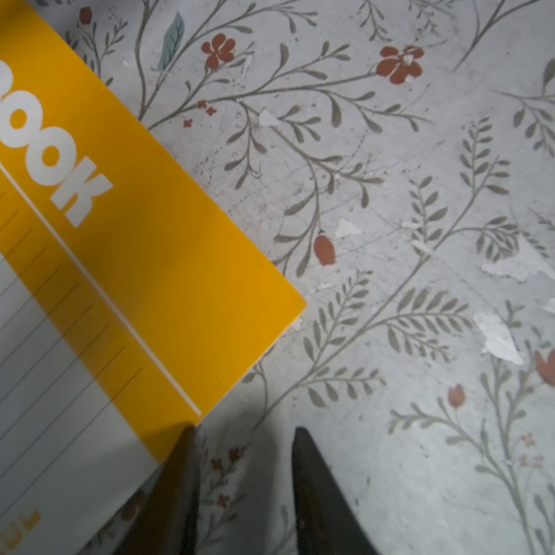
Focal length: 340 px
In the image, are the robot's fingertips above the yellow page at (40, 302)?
no
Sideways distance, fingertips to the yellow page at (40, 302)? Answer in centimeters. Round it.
7 centimeters left
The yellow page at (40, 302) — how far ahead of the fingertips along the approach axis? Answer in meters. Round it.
roughly 0.04 meters
